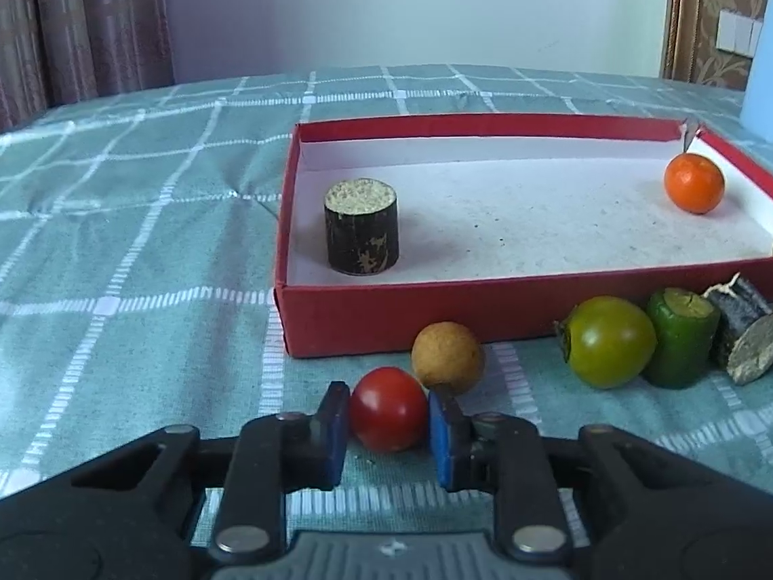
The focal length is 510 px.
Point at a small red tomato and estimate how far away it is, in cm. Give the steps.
Position in the image: (389, 406)
Opposite edges: (388, 366), (388, 452)
Size in the image = 452 − 366 = 86 px
Real size ≈ 2.6 cm
Depth = focal length × real size / size in the image = 510 × 2.6 / 86 = 15.4 cm
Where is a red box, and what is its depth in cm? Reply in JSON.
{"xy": [550, 174], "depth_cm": 33.6}
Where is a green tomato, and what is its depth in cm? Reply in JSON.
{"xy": [607, 339], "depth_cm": 16.8}
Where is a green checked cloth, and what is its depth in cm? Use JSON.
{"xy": [76, 296], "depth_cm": 22.4}
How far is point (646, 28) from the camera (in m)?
0.99
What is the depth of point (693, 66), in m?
0.92
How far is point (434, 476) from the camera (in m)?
0.15
